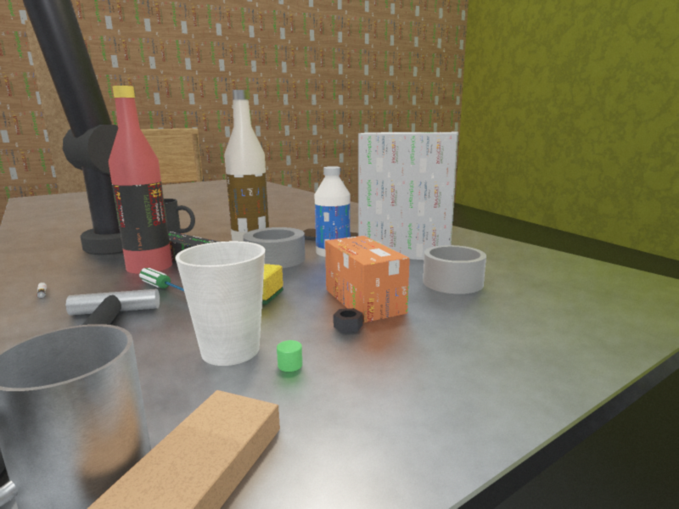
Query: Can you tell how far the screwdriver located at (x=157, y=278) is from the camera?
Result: Roughly 26.2 inches.
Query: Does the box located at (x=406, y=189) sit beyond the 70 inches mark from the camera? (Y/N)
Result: N
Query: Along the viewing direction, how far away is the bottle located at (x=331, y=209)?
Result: Its depth is about 31.1 inches.
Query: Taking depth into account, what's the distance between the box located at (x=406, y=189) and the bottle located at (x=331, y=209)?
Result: 5.5 inches
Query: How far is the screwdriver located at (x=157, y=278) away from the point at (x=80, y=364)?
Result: About 13.7 inches.
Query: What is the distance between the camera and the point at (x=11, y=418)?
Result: Looks like 9.9 inches.
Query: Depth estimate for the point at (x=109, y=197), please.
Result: Around 33.3 inches.
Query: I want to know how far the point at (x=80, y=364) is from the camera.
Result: Around 13.0 inches.
